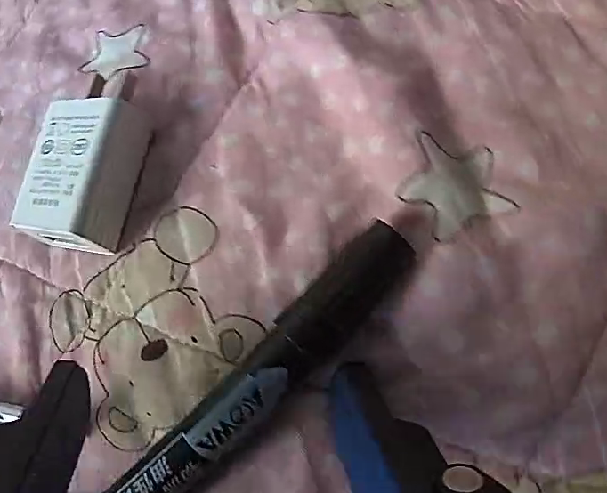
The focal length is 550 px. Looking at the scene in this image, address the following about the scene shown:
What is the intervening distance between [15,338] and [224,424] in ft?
0.260

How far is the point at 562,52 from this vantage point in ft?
0.436

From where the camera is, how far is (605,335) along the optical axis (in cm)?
11.1

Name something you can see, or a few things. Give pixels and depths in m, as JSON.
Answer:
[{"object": "black marker", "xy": [236, 412], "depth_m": 0.117}]

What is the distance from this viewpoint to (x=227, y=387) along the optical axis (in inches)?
4.71

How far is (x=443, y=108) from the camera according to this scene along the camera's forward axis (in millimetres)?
137

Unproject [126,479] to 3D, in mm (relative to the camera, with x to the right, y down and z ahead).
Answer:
(-40, 56, 117)

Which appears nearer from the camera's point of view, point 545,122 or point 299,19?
point 545,122

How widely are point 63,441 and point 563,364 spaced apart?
0.106 meters

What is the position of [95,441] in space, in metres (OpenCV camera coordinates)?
(-0.054, 0.054, 0.134)

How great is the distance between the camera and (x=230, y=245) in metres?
0.142

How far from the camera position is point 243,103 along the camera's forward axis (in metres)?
0.154

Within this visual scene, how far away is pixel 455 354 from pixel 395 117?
0.202 feet

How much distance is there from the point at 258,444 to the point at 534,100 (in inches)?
4.34

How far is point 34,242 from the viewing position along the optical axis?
0.160m

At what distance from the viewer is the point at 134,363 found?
13.8 cm

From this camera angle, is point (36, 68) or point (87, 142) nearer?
point (87, 142)

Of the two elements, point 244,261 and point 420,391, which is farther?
point 244,261
